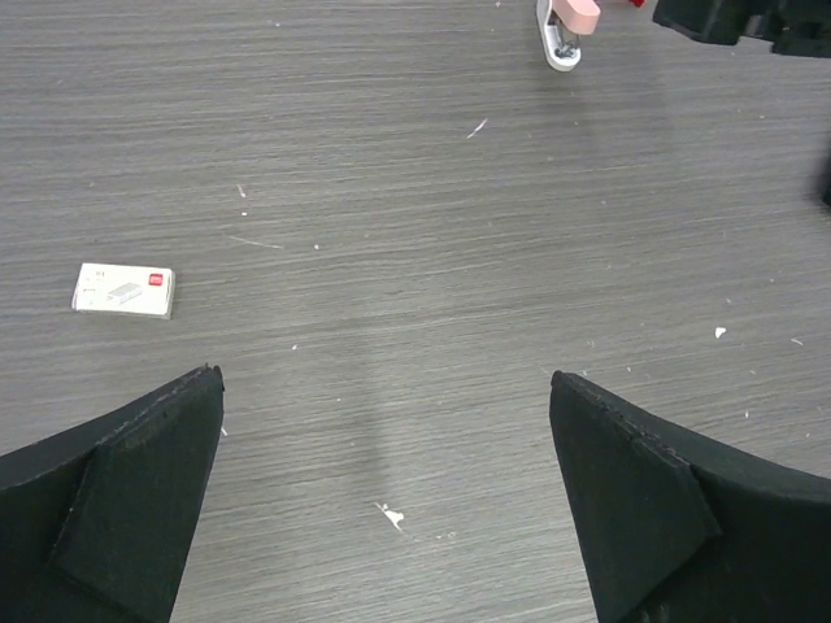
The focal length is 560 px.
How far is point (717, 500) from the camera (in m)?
0.072
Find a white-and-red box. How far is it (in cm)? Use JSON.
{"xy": [129, 291], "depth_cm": 35.4}
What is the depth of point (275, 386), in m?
0.368
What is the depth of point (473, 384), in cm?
38.6
